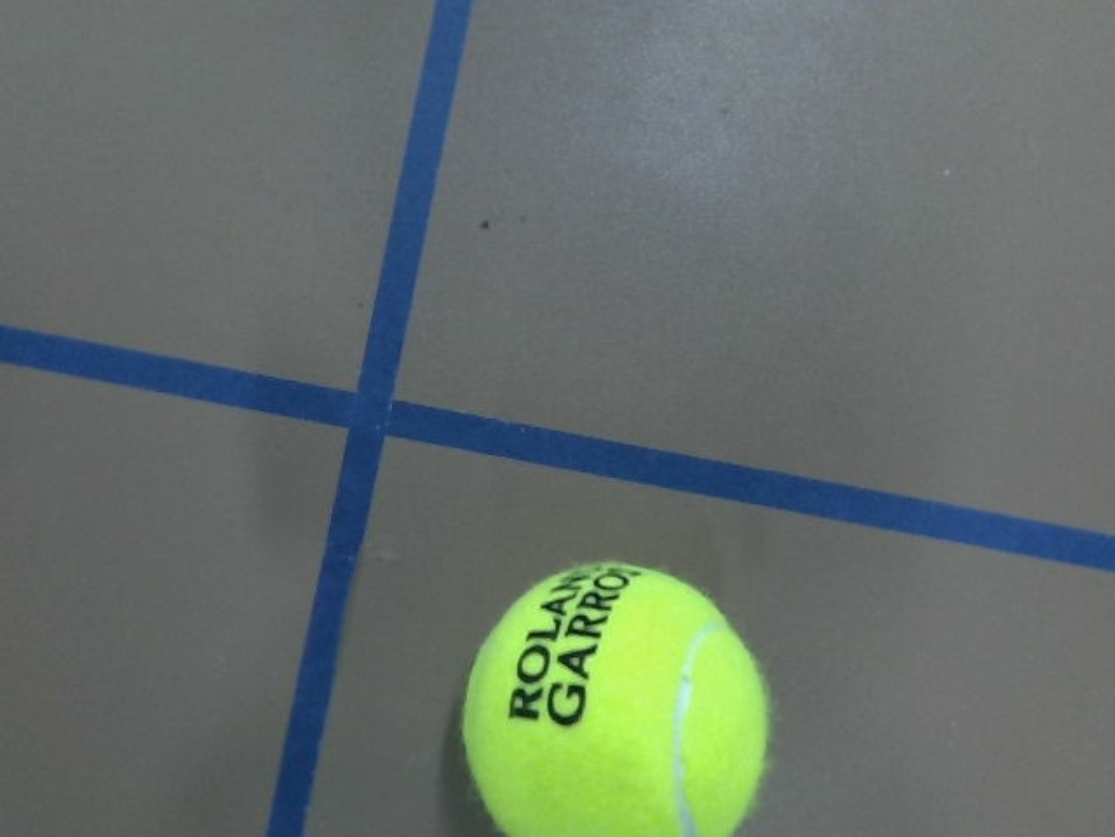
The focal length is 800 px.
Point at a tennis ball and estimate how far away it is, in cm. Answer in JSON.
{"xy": [614, 714], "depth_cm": 15.9}
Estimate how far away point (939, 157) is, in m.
0.229
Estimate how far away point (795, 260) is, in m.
0.227
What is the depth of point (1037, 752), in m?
0.227
